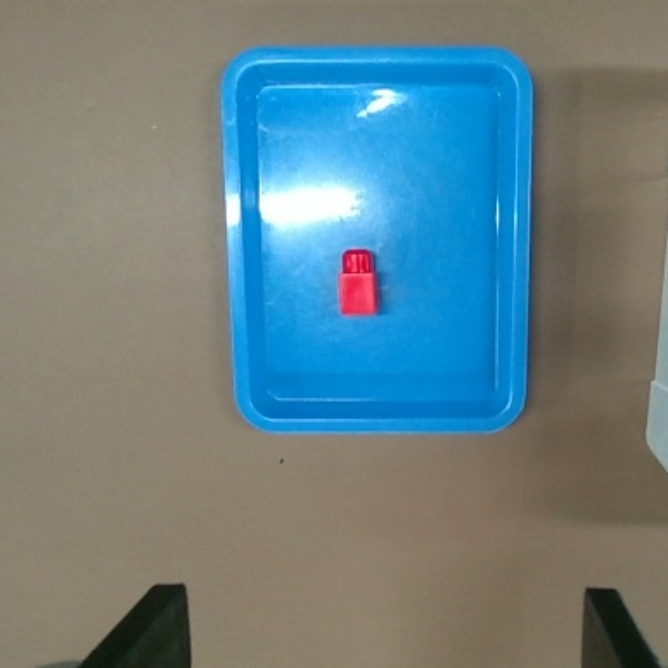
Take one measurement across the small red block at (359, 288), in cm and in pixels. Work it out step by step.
Physical span ~ 5.9 cm
Opposite edges: (359, 250), (359, 315)
Span in the image = 315 - 250 = 65 px
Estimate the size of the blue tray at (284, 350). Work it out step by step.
Physical span ~ 33.0 cm
Opposite edges: (378, 49), (378, 431)
Span in the image = 431 - 49 = 382 px
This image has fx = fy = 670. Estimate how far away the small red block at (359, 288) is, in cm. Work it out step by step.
Depth = focal length * physical span / span in the image = 670 * 5.9 / 65 = 60.8 cm
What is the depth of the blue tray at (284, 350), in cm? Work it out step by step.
Depth = focal length * physical span / span in the image = 670 * 33.0 / 382 = 57.9 cm
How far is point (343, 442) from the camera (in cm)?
64.7
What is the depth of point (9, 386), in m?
0.634
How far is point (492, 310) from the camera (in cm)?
62.5
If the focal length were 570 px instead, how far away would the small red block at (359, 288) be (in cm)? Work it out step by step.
Depth = focal length * physical span / span in the image = 570 * 5.9 / 65 = 51.7 cm
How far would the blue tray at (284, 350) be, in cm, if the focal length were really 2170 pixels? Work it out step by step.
Depth = focal length * physical span / span in the image = 2170 * 33.0 / 382 = 187.5 cm
